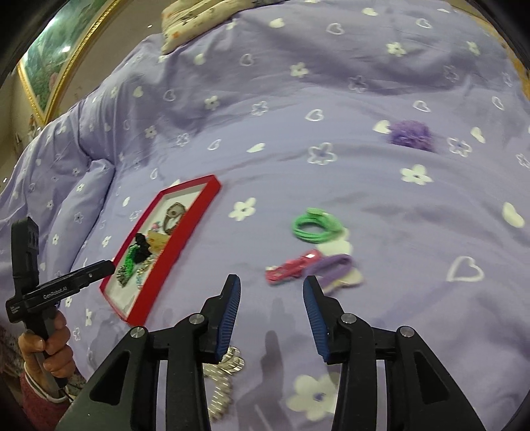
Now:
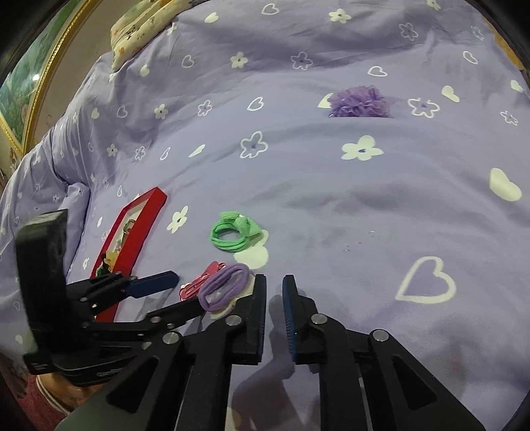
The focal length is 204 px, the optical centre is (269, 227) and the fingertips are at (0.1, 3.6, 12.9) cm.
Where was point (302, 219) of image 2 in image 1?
[377, 223]
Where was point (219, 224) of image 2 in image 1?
[302, 217]
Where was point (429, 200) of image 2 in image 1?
[464, 220]
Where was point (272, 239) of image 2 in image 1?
[354, 235]
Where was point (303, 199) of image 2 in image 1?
[378, 207]
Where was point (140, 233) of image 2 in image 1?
[194, 218]
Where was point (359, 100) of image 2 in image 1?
[415, 134]
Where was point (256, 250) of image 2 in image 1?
[338, 243]
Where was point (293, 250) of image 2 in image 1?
[372, 246]
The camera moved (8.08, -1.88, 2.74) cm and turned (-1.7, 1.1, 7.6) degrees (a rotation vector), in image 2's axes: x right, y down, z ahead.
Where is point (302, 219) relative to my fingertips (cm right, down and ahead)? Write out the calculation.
Same point in image 1: (377, 223)
Lens distortion: too large to triangulate
Estimated depth ≈ 16.8 cm
Right of the camera = (x − centre x) × depth ÷ focal length = (302 − 269) × 16.8 ÷ 204 = 2.7 cm
Down from the camera = (y − centre y) × depth ÷ focal length = (219 − 227) × 16.8 ÷ 204 = -0.7 cm
Offset = (right, down, depth) − fingertips = (2.7, -0.7, 16.8) − (0.1, 3.6, 12.9) = (2.6, -4.3, 3.9) cm
Between the fingers? no
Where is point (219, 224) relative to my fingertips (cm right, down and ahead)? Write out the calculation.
Same point in image 1: (302, 217)
Lens distortion: small
Without the rotation = (302, 217) rotated by (1.7, -1.1, -7.6) degrees = (296, 207)
Disparity in x = 296 − 219 = 77 px
Pixels from centre = 296 − 269 = 27 px
Depth = (focal length × move right − pixels from centre × move ahead) ÷ disparity = (204 × 8.08 − 27 × 2.74) ÷ 77 = (1648.32 − 73.98) ÷ 77 = 1574.34 ÷ 77 = 20.4 cm
Right of the camera ≈ -5.2 cm
Down from the camera ≈ -0.3 cm
Offset = (right, down, depth) − fingertips = (-5.2, -0.3, 20.4) − (0.1, 3.6, 12.9) = (-5.3, -3.9, 7.5) cm
Between the fingers? no
